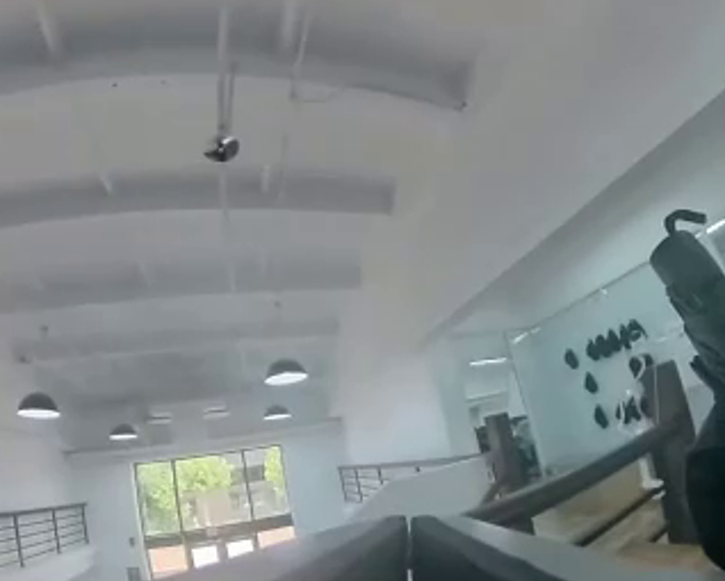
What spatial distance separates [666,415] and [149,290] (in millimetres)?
4981

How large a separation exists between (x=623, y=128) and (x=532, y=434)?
3.506 meters

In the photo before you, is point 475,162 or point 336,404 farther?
point 336,404

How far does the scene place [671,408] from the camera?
1.100m

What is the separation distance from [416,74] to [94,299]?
4262 millimetres

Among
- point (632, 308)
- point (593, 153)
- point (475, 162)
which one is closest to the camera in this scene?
point (593, 153)

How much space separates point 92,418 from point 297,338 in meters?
4.490

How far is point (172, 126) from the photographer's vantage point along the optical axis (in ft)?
8.156

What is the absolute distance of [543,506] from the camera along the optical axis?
0.732 meters

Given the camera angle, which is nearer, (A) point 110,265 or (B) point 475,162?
(B) point 475,162

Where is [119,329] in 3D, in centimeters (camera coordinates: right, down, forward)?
(-366.5, 46.6, 470.1)

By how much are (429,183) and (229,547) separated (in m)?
6.678

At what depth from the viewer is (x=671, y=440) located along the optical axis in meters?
1.009

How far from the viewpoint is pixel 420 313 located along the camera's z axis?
3202 mm

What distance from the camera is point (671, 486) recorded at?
0.873 m

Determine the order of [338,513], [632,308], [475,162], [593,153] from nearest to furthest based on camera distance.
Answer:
[593,153] → [475,162] → [632,308] → [338,513]

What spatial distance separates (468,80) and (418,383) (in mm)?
2890

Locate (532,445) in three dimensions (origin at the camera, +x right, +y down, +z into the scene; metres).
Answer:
(2.115, 1.900, 3.677)

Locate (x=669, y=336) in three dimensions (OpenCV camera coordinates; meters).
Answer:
(2.827, 0.319, 2.465)

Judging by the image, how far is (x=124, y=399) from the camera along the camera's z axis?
19.100 feet

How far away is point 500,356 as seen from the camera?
14.169 ft

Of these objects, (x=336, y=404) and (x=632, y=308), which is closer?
(x=632, y=308)

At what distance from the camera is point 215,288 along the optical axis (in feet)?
14.129
